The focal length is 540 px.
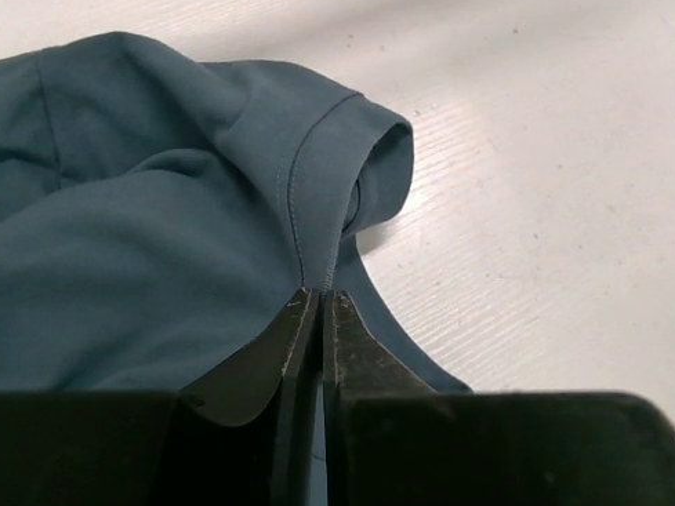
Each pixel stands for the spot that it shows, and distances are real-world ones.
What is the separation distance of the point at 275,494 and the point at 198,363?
167 millimetres

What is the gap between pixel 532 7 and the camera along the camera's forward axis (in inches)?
12.97

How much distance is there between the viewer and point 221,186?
244 mm

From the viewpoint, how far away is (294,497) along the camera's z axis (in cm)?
9.0

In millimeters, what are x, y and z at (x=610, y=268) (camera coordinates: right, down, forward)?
(151, 8, 295)

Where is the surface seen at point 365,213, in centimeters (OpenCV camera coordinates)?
(1.3, -1.9, 25.2)

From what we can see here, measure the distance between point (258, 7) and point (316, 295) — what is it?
0.736 ft

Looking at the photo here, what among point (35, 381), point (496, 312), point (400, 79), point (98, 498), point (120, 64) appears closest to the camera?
point (98, 498)

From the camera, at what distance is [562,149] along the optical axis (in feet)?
1.012

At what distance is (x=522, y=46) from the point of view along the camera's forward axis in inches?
12.65

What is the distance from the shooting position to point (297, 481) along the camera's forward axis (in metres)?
0.096

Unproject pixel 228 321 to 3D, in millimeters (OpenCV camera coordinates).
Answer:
(-47, 29, 232)

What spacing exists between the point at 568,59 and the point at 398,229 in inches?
6.18

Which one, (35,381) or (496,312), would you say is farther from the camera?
(496,312)

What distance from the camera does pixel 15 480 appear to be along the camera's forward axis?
0.031 metres

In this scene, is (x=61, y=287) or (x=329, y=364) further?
(x=61, y=287)

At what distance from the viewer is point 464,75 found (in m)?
0.311

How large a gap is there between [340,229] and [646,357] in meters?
0.188

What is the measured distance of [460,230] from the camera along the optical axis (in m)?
0.288

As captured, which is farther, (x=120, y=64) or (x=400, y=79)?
(x=400, y=79)

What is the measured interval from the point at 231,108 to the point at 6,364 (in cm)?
13.9

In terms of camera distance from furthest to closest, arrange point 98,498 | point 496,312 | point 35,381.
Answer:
point 496,312 → point 35,381 → point 98,498

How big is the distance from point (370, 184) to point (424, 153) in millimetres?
62
